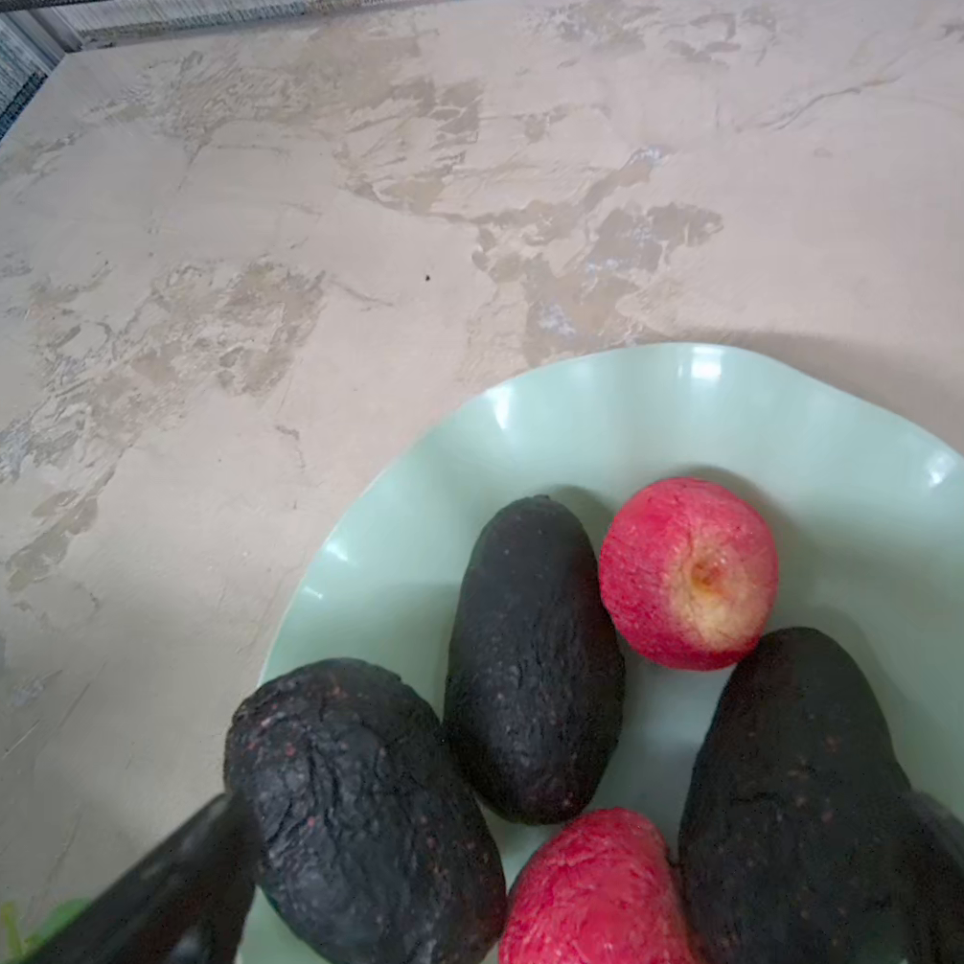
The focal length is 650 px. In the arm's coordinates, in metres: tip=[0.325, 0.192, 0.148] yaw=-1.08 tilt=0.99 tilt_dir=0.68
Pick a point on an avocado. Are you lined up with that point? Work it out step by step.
Avocado: at (536, 652)
Going straight down, the gripper lands at: (662, 844)
Error right in the picture ≈ -0.031 m
Error up in the picture ≈ 0.047 m
Picture right, in the arm's axes = (cos(yaw), sin(yaw)) = (cos(-1.08), sin(-1.08)) = (0.471, -0.882)
Picture up, in the arm's axes = (-sin(yaw), cos(yaw)) = (0.882, 0.471)
Move = error right · picture right + error up · picture up = -0.031 · (0.471, -0.882) + 0.047 · (0.882, 0.471) = (0.027, 0.049) m
Target = tip + move = (0.325, 0.192) + (0.027, 0.049) = (0.352, 0.241) m
Length of the move = √(0.027² + 0.049²) = 0.056 m
Lined up (within 0.02 m)? 0.056 ≥ 0.02, so no
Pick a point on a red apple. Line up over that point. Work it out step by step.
Red apple: at (689, 547)
Going straight down, the gripper lands at: (662, 844)
Error right in the picture ≈ 0.016 m
Error up in the picture ≈ 0.070 m
Picture right, in the arm's axes = (cos(yaw), sin(yaw)) = (cos(-1.08), sin(-1.08)) = (0.471, -0.882)
Picture up, in the arm's axes = (-sin(yaw), cos(yaw)) = (0.882, 0.471)
Move = error right · picture right + error up · picture up = 0.016 · (0.471, -0.882) + 0.070 · (0.882, 0.471) = (0.069, 0.019) m
Target = tip + move = (0.325, 0.192) + (0.069, 0.019) = (0.394, 0.211) m
Length of the move = √(0.069² + 0.019²) = 0.072 m
Already lined up (within 0.02 m)? 0.072 ≥ 0.02, so no
